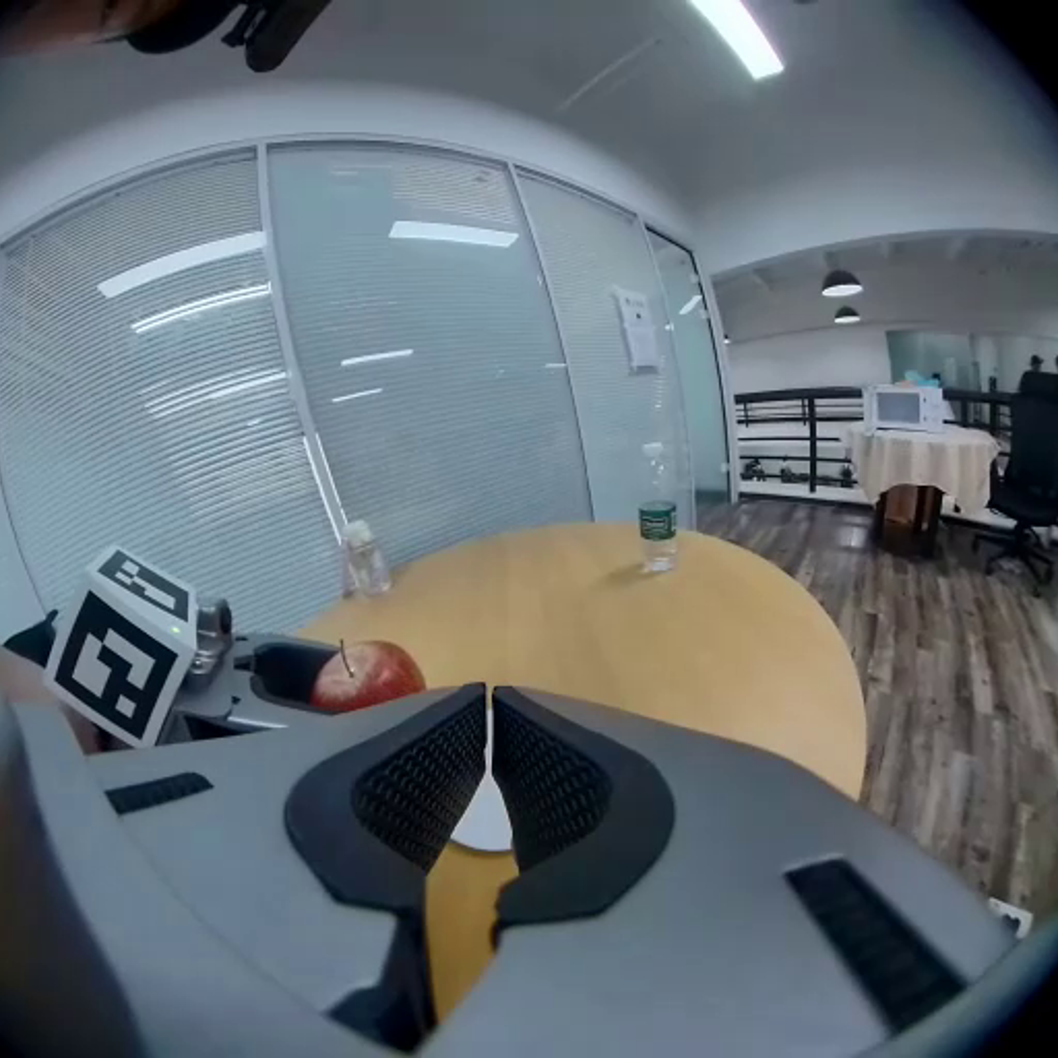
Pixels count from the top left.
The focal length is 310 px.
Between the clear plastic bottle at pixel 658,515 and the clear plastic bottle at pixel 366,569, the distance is 25 in.
